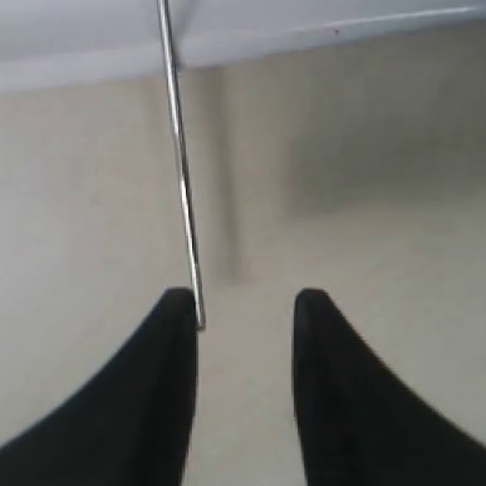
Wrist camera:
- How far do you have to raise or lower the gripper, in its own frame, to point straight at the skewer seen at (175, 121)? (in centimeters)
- The gripper should go 2.9 cm up.
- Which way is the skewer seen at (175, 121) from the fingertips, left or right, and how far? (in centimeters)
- Should be 1.8 cm left.
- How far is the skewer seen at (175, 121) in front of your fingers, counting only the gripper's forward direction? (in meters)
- The skewer seen at (175, 121): 0.045 m.
